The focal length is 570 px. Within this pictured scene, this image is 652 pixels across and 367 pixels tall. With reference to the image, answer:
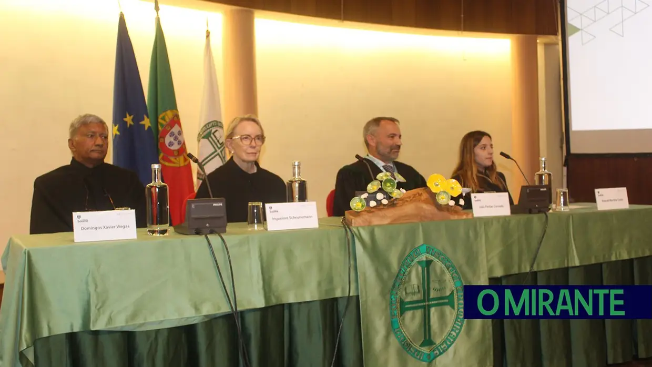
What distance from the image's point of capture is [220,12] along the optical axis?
4.62 m

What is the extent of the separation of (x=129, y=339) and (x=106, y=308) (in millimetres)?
170

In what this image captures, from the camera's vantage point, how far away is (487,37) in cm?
590

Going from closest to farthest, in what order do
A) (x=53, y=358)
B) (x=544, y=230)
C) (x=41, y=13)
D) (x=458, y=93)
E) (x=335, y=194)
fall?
(x=53, y=358)
(x=544, y=230)
(x=335, y=194)
(x=41, y=13)
(x=458, y=93)

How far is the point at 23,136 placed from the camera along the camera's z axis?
383cm

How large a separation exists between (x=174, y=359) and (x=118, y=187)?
1.39 meters

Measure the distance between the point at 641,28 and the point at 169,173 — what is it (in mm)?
3514

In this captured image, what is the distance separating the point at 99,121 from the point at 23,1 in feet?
5.25

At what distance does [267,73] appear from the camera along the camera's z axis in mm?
5000

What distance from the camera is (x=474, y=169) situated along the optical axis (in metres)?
3.50

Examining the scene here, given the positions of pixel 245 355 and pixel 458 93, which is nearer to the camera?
pixel 245 355

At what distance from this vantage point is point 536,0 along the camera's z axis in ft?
19.3

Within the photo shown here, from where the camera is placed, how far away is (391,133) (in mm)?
3400

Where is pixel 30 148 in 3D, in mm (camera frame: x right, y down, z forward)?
(-1995, -239, 3861)

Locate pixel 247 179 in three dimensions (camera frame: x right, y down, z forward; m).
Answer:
(-0.41, -0.02, 3.01)

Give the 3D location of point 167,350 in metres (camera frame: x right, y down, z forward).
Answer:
(-0.51, 0.54, 1.84)

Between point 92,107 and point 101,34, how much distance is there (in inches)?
21.3

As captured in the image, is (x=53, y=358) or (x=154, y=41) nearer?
(x=53, y=358)

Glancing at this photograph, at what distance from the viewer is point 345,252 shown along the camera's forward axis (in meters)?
2.11

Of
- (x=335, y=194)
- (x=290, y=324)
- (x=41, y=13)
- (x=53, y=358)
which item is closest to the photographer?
(x=53, y=358)

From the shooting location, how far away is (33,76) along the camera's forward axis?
3.88 metres

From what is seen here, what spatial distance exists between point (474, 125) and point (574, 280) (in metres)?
3.62

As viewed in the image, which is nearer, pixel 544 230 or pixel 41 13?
pixel 544 230
